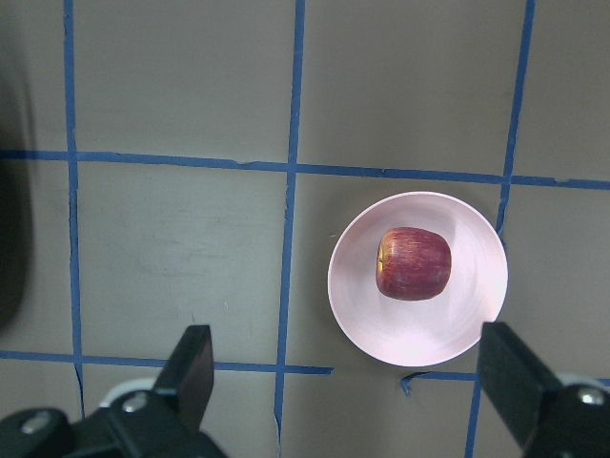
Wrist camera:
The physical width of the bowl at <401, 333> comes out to 195 mm.
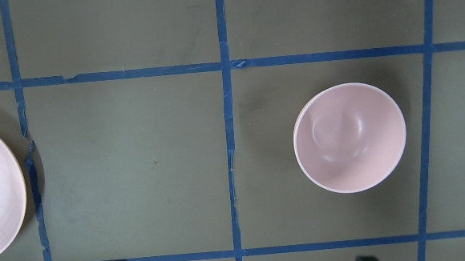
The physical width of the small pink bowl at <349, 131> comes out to 116 mm.
